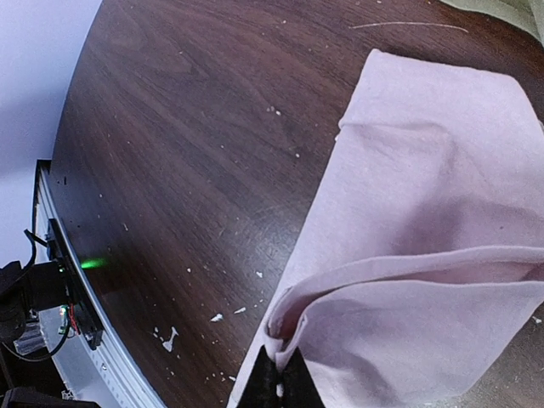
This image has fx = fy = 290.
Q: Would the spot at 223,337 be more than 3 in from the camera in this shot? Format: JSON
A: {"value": true}
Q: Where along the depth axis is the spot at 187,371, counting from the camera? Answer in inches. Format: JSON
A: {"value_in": 7.8}
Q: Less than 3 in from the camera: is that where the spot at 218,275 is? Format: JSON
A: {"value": false}
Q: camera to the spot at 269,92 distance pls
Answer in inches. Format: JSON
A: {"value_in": 5.6}
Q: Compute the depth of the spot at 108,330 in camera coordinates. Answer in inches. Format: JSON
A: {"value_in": 10.7}
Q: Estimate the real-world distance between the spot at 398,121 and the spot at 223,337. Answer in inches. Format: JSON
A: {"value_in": 6.2}
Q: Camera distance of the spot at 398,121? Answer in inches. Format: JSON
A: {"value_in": 3.8}
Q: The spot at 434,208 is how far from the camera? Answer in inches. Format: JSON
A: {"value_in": 3.4}
